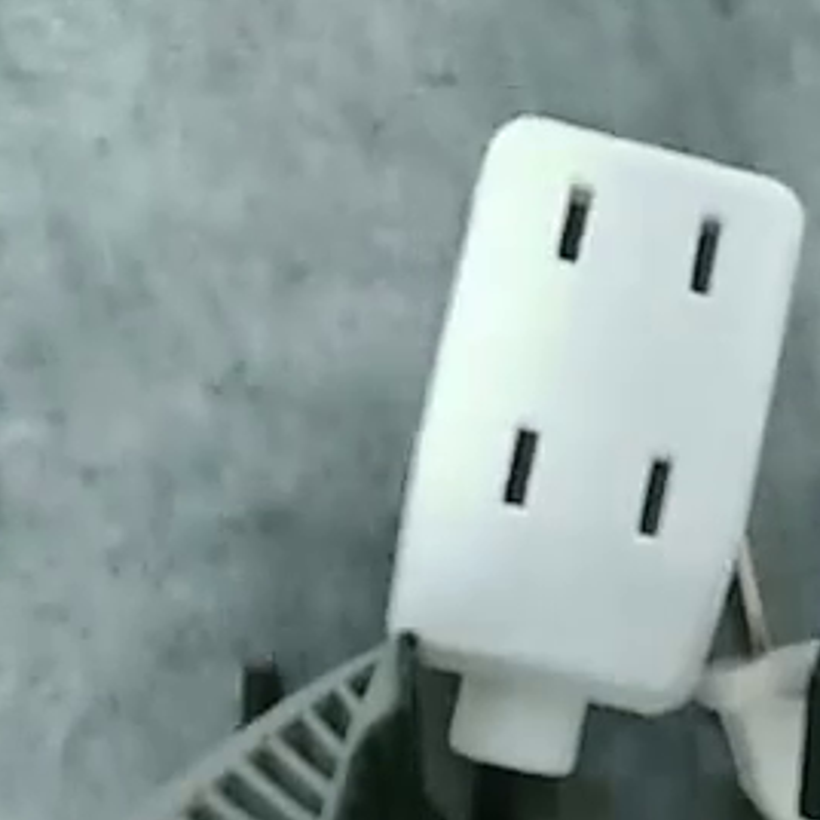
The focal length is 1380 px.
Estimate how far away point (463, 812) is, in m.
0.133
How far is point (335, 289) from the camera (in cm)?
14.0
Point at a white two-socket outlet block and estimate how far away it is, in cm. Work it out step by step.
Position in the image: (598, 417)
Edge pixels: (513, 769), (659, 147)
Size in pixels = sqrt((659 - 513)^2 + (769 - 147)^2) = 639 px
Real size ≈ 5.9 cm
Distance = focal length * real size / size in pixels = 1380 * 5.9 / 639 = 12.7 cm
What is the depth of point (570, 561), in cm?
12.3
